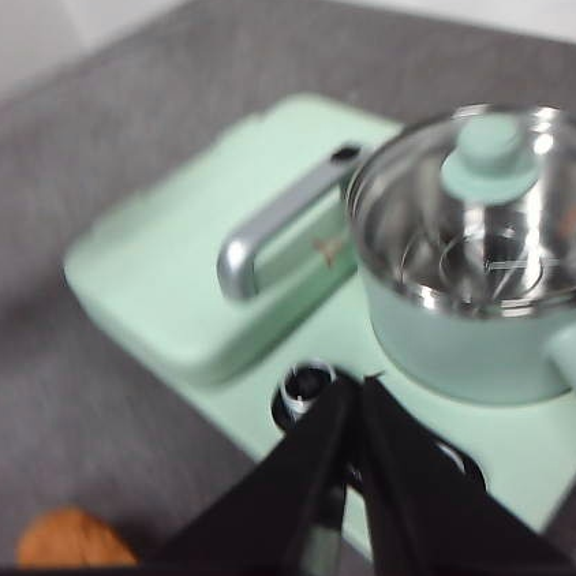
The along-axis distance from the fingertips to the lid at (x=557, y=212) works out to 237 millimeters.
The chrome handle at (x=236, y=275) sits 254 millimeters from the gripper's fingertips.
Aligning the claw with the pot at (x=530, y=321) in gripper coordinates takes 82 millimeters right and 61 millimeters down.
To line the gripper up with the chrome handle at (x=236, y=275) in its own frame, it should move 69 millimeters left and 74 millimeters down.
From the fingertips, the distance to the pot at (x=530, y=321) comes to 181 millimeters.
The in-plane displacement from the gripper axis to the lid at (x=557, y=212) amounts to 118 millimeters right and 36 millimeters down.
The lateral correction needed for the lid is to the right.
